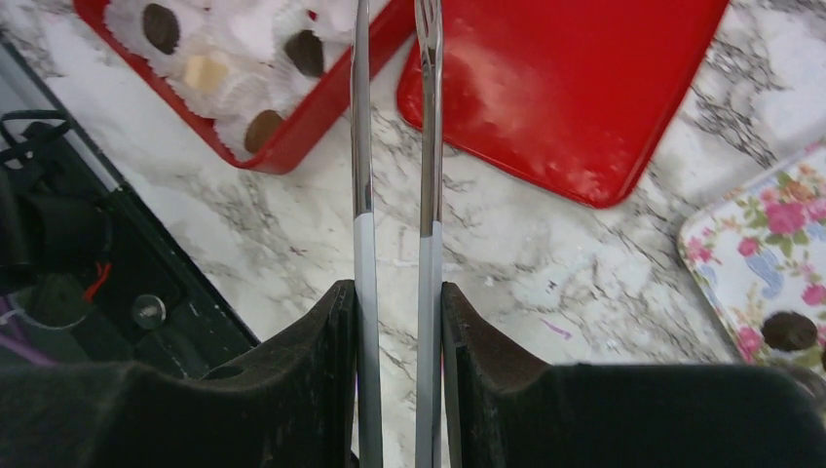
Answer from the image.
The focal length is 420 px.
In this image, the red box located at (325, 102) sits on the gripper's left.
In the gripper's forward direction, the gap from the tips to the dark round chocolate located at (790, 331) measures 0.05 m.
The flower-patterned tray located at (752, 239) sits 0.28 m from the gripper's fingertips.
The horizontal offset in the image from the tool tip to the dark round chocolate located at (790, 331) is 0.26 m right.
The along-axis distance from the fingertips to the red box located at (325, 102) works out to 0.18 m.
